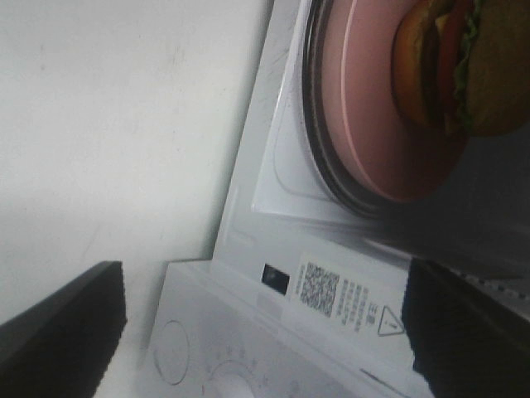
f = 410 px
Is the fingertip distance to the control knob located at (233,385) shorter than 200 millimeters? Yes.
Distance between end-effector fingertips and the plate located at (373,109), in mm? Around 223 millimeters to the plate located at (373,109).
